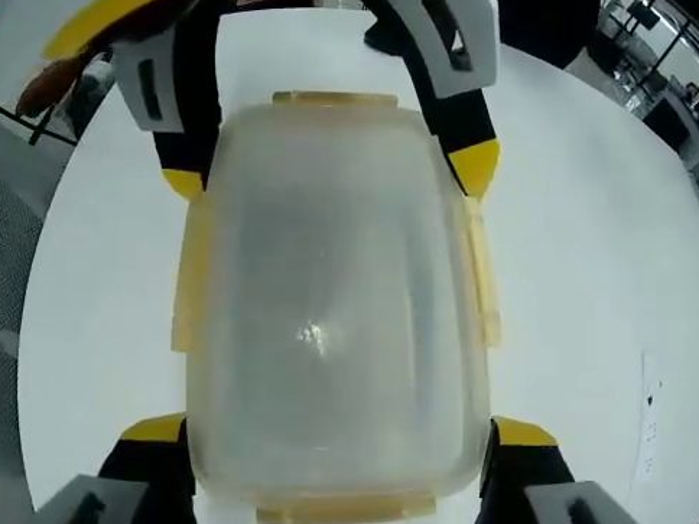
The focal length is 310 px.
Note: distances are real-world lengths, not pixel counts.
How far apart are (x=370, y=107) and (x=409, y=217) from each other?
2.41 inches

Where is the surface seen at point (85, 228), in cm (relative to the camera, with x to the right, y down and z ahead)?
(-20.7, -2.9, 17.2)

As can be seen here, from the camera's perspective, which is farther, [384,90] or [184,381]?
[384,90]

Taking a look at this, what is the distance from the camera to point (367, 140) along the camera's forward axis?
163 mm

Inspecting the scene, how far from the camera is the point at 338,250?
15.4 cm

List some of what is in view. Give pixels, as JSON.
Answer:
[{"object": "clear plastic container", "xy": [330, 322]}]

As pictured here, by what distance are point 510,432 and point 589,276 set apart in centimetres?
20.3

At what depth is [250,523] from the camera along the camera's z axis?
0.122 meters

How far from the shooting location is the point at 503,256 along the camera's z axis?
19.8 centimetres

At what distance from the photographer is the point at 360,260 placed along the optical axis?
153 millimetres

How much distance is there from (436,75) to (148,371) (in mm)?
204

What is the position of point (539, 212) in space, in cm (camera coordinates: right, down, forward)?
(16.0, -4.2, 21.8)

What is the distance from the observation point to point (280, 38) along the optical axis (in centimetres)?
26.9

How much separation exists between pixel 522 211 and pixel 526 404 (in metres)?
0.147

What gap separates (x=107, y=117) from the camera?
0.700 ft

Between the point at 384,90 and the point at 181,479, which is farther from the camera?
the point at 384,90

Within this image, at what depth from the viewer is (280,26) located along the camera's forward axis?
280 mm

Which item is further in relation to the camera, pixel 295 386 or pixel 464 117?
pixel 295 386
